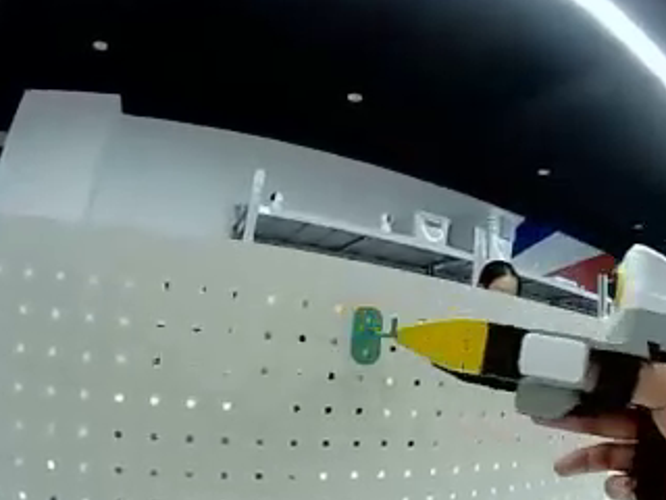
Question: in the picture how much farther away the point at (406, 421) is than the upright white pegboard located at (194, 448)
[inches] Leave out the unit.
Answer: 2.5

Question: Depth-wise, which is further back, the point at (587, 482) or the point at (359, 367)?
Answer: point at (587, 482)

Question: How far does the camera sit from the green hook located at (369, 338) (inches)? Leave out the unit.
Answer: 13.3

